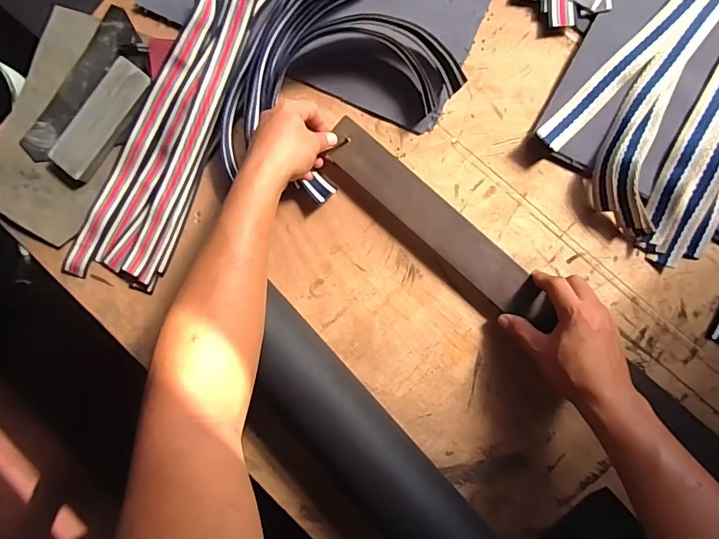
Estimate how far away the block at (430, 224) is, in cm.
49.4
